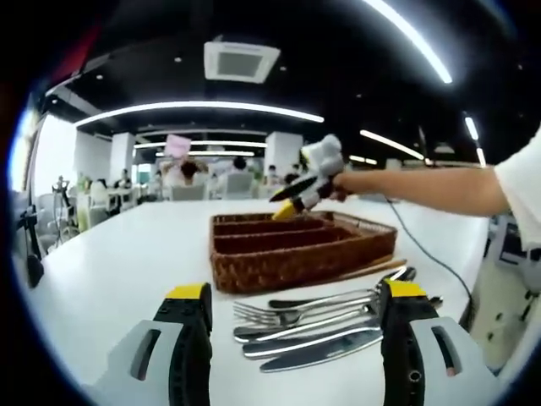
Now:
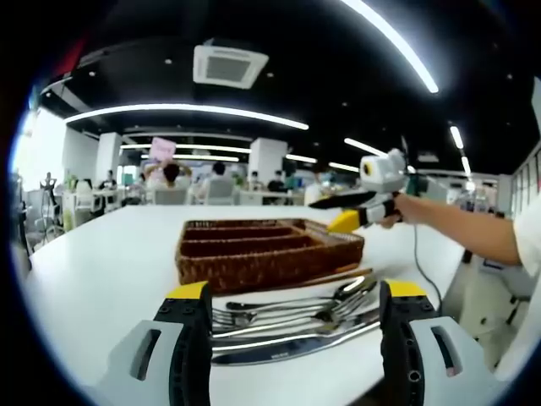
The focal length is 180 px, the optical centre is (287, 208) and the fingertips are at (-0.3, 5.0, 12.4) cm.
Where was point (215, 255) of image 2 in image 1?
[254, 250]
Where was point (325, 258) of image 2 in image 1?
[360, 250]
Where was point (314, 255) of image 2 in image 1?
[350, 248]
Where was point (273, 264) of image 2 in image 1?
[311, 258]
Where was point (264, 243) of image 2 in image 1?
[300, 236]
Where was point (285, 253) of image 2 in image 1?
[323, 246]
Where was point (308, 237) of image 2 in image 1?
[342, 229]
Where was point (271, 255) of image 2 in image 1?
[311, 248]
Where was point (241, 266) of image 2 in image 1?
[282, 262]
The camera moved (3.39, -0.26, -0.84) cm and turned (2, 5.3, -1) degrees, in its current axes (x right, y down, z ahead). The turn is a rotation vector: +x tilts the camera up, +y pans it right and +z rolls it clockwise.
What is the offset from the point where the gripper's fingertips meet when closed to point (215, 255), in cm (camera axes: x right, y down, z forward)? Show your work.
Same point in image 1: (254, 250)
Lens distortion: too large to triangulate
Depth by eye ≈ 28.8 cm
Right of the camera ≈ -12.5 cm
Down from the camera ≈ 8.1 cm
From the fingertips = (right, down, depth) - fingertips = (-12.5, 8.1, 28.8) - (-0.3, 5.0, 12.4) = (-12.2, 3.1, 16.4) cm
Between the fingers? no
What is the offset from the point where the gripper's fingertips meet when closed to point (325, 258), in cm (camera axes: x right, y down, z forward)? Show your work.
Same point in image 1: (360, 250)
Lens distortion: too large to triangulate
Depth by eye ≈ 28.8 cm
Right of the camera ≈ 6.2 cm
Down from the camera ≈ 8.3 cm
From the fingertips = (right, down, depth) - fingertips = (6.2, 8.3, 28.8) - (-0.3, 5.0, 12.4) = (6.5, 3.3, 16.4) cm
Between the fingers? no
